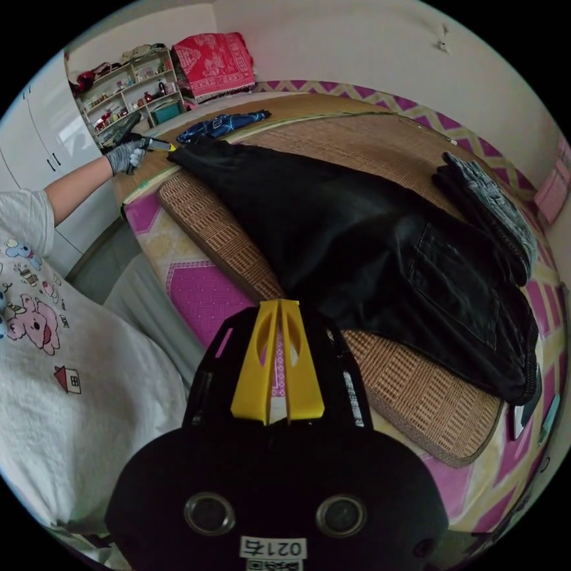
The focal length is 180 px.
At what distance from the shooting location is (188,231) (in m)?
0.369

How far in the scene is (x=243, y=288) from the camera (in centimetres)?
29.6

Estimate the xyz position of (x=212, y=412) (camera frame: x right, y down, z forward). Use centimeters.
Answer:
(-2.6, 4.5, 5.3)

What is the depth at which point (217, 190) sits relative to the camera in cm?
41.8

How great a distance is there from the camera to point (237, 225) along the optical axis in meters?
0.363

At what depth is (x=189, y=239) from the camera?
1.210 ft

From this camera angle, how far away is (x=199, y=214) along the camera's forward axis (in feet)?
1.280

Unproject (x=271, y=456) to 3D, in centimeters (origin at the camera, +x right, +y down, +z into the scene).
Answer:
(-0.4, 4.7, 3.7)

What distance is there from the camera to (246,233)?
347 millimetres

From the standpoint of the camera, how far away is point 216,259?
1.052ft

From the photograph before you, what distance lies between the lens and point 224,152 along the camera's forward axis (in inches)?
20.79

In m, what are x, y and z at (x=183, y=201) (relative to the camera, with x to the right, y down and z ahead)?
(-0.269, -0.229, 0.425)
